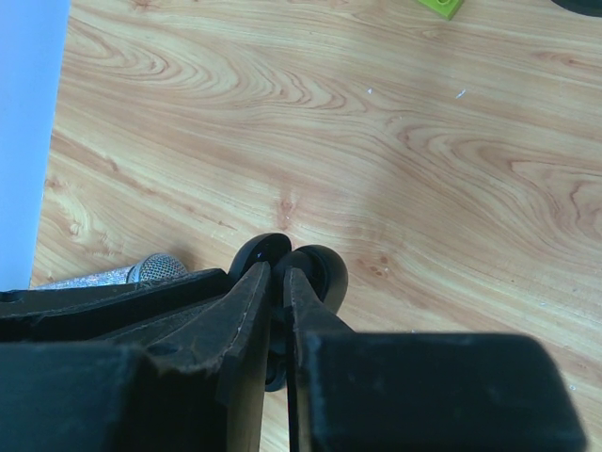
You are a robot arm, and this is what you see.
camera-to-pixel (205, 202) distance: 37.9 cm
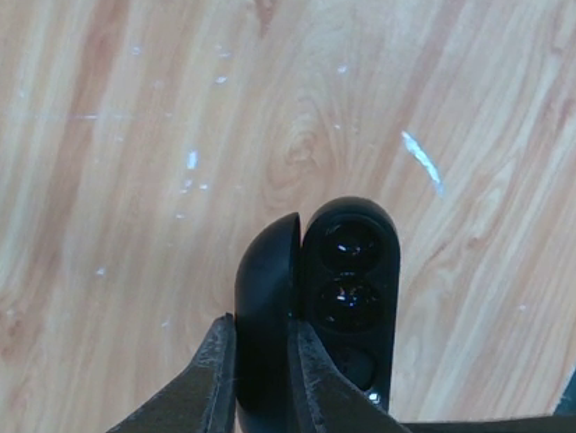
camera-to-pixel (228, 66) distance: 27.6 cm
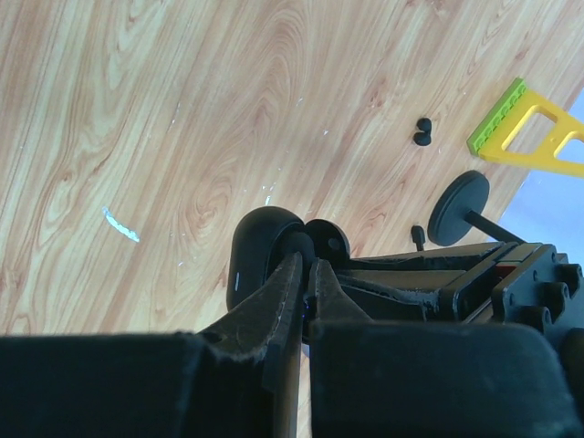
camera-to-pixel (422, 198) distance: 44.7 cm
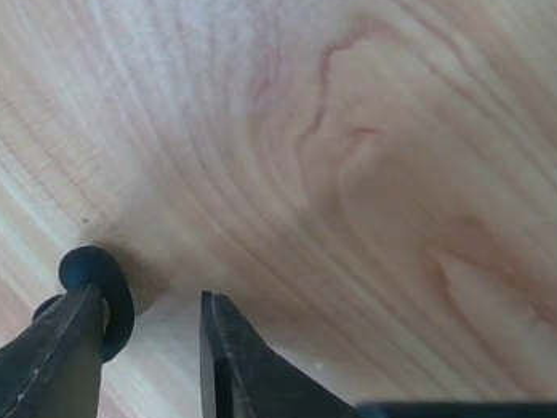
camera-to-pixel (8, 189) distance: 15.5 cm
